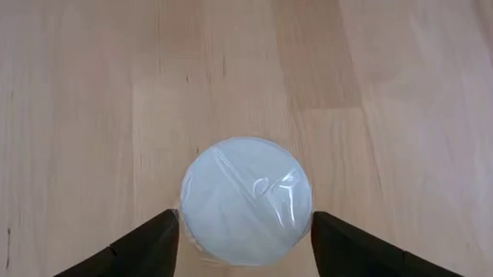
What is the depth value of the white round cap at (246, 186)? Report lengths in cm. -> Relative to the camera, the white round cap at (246, 186) sits at a depth of 10 cm.
